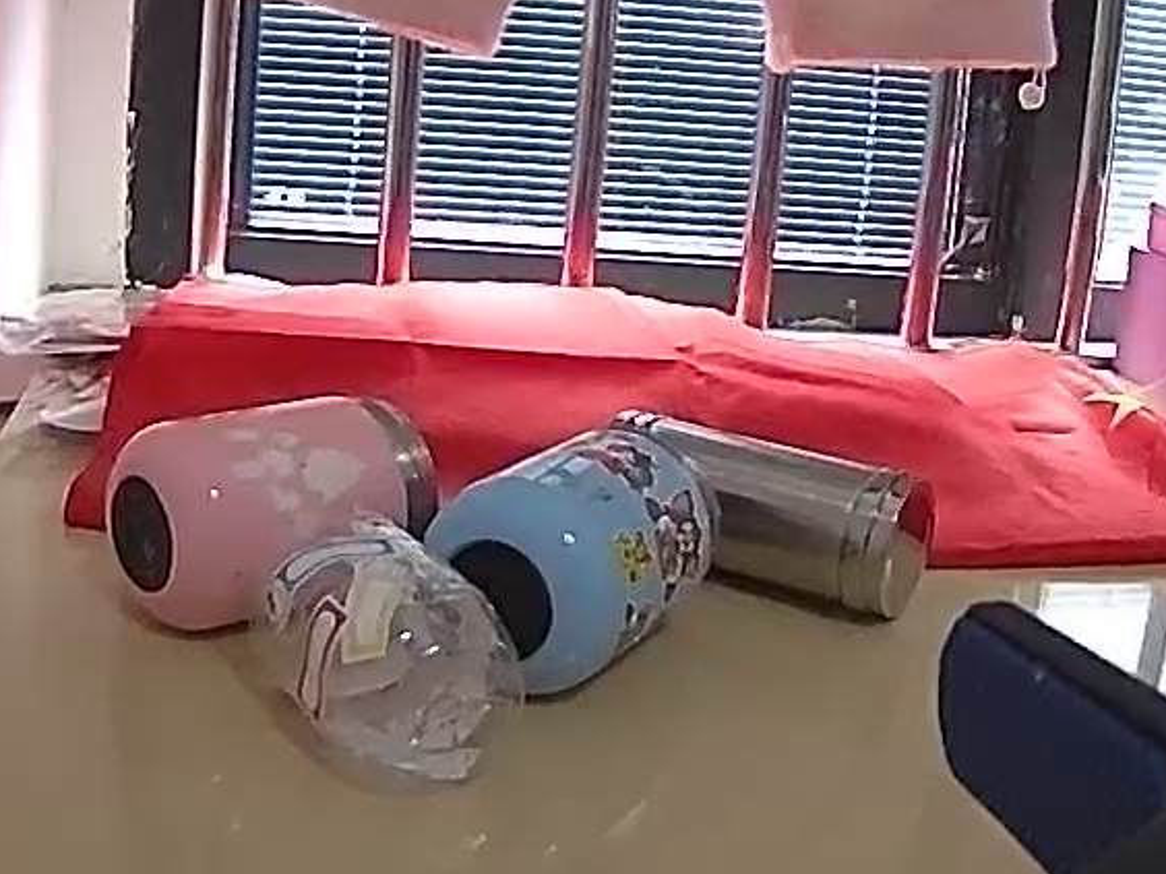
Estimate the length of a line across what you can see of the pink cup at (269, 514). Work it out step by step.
Actual span ≈ 13.0 cm
Edge pixels: (108, 541), (434, 487)
Span in the image = √((434 − 108)² + (541 − 487)²) = 330 px
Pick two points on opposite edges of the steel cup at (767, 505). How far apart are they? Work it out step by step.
Actual span ≈ 6.2 cm
Edge pixels: (748, 586), (781, 447)
Span in the image = √((781 − 748)² + (586 − 447)²) = 143 px
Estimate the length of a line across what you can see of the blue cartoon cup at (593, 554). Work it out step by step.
Actual span ≈ 7.7 cm
Edge pixels: (530, 458), (647, 636)
Span in the image = √((647 − 530)² + (636 − 458)²) = 213 px
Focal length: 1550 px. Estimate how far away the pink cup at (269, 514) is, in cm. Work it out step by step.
Depth = focal length × actual span / span in the image = 1550 × 13.0 / 330 = 61.1 cm
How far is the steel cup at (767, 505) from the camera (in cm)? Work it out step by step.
Depth = focal length × actual span / span in the image = 1550 × 6.2 / 143 = 67.2 cm
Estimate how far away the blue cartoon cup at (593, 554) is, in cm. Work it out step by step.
Depth = focal length × actual span / span in the image = 1550 × 7.7 / 213 = 56.0 cm
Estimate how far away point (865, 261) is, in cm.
116.5
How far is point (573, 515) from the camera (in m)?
0.535
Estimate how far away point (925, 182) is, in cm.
109.2
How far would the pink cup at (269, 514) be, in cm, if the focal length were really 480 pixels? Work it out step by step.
Depth = focal length × actual span / span in the image = 480 × 13.0 / 330 = 18.9 cm
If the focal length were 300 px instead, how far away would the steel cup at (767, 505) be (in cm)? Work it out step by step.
Depth = focal length × actual span / span in the image = 300 × 6.2 / 143 = 13.0 cm
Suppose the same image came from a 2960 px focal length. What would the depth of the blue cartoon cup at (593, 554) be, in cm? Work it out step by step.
Depth = focal length × actual span / span in the image = 2960 × 7.7 / 213 = 107.0 cm
